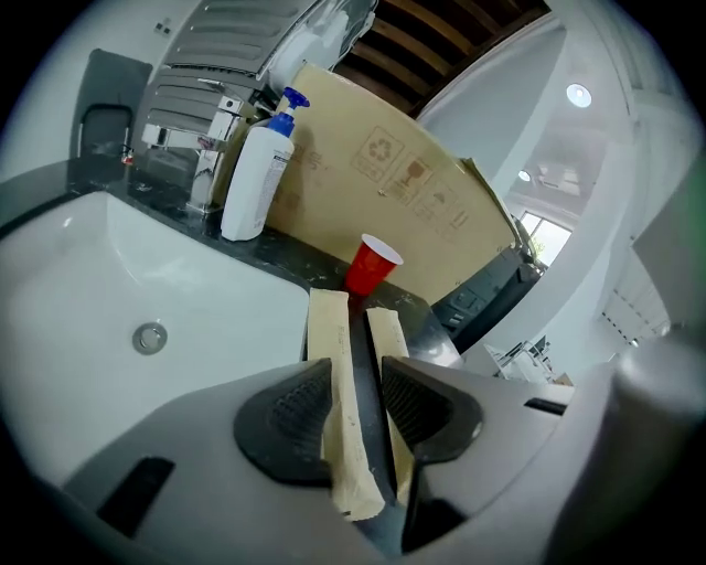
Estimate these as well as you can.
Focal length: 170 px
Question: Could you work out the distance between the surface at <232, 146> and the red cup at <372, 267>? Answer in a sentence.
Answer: The distance separating the surface at <232, 146> and the red cup at <372, 267> is roughly 27.2 centimetres.

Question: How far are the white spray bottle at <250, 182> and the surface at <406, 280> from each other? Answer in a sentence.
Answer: As the crow flies, the white spray bottle at <250, 182> to the surface at <406, 280> is 33.4 centimetres.

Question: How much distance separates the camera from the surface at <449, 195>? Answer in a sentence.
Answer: The camera depth at the surface at <449, 195> is 24.1 centimetres.

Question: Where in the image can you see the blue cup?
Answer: I can't tell, because I don't see any blue cup.

